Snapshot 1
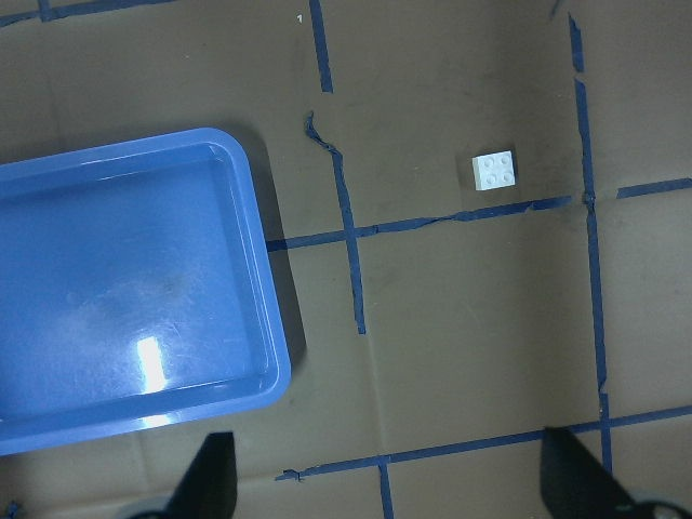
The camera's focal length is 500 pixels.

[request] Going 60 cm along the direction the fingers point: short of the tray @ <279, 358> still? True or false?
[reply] false
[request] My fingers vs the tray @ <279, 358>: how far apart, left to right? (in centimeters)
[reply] left 8 cm
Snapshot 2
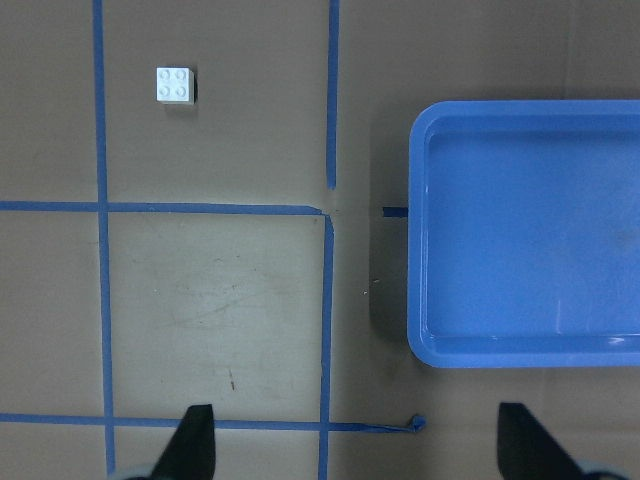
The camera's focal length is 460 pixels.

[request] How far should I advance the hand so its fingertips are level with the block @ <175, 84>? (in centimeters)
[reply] 33 cm
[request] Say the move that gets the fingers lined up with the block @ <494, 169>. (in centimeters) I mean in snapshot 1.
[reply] right 12 cm and up 11 cm
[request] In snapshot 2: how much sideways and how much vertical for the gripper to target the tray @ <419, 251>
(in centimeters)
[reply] right 8 cm and up 1 cm
